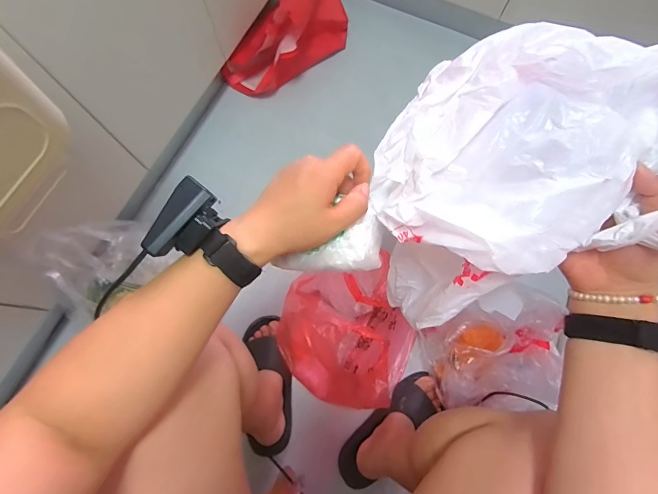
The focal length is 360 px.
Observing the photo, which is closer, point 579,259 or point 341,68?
point 579,259

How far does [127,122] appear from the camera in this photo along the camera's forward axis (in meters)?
0.799

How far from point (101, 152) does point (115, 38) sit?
9.01 inches

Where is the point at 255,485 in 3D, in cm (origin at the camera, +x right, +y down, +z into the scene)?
(-14.8, 47.9, 75.9)

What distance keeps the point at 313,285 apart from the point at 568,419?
1.942ft

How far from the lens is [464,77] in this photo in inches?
11.21

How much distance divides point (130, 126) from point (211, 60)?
0.257 meters

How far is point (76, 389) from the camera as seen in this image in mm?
273

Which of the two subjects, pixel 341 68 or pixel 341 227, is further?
pixel 341 68

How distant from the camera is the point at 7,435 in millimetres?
256

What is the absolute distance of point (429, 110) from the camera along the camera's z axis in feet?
0.968

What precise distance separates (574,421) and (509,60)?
295mm

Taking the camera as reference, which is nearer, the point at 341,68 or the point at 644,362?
the point at 644,362

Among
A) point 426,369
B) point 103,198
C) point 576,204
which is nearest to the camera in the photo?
point 576,204

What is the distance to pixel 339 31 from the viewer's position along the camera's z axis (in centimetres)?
106.5

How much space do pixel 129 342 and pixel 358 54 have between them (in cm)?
128.5

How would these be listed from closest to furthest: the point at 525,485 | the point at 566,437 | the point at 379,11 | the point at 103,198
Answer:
the point at 566,437 → the point at 525,485 → the point at 103,198 → the point at 379,11

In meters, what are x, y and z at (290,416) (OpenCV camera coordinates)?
(-0.085, 0.378, 0.831)

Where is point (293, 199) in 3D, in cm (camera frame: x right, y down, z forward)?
(-3.0, -4.1, 30.7)

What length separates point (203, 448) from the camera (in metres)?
0.386

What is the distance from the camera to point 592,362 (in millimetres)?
300

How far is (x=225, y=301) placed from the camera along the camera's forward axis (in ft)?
1.064

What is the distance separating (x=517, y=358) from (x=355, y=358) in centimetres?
32.8
